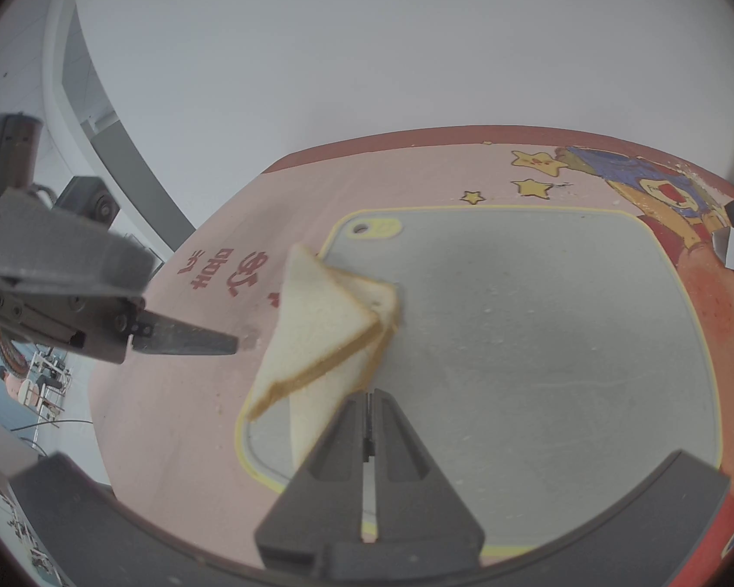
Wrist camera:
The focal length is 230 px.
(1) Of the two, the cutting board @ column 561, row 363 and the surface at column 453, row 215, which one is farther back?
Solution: surface at column 453, row 215
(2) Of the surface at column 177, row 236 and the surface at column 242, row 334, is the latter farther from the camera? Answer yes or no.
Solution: no
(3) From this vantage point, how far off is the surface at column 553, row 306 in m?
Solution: 0.096
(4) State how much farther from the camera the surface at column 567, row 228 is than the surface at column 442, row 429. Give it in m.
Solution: 0.039
